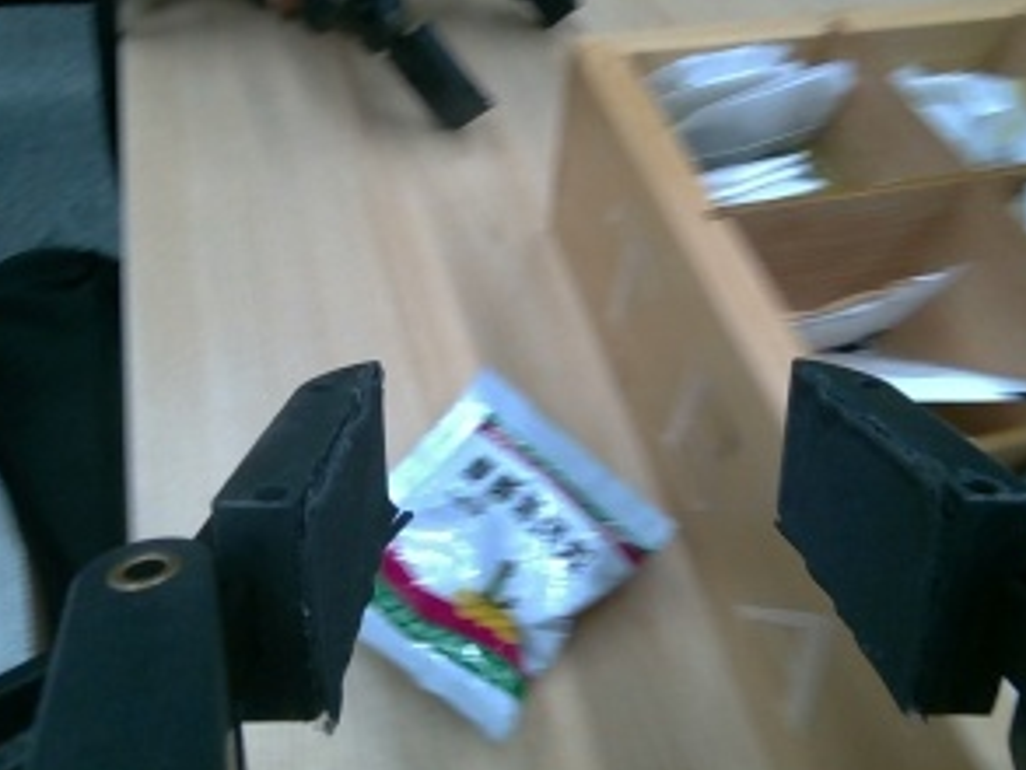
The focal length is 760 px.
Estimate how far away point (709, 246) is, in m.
0.17
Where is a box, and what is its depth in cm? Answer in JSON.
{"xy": [695, 271], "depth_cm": 16.7}
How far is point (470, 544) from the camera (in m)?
0.19
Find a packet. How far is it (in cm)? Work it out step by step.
Pixel: (530, 533)
Endpoints: (399, 665), (579, 446)
Size in the image = √((579 - 399)² + (665 - 446)²) = 283 px
Real size ≈ 6.9 cm
Distance from the camera = focal length · real size / size in the image = 760 · 6.9 / 283 = 18.5 cm
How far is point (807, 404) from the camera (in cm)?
9.3
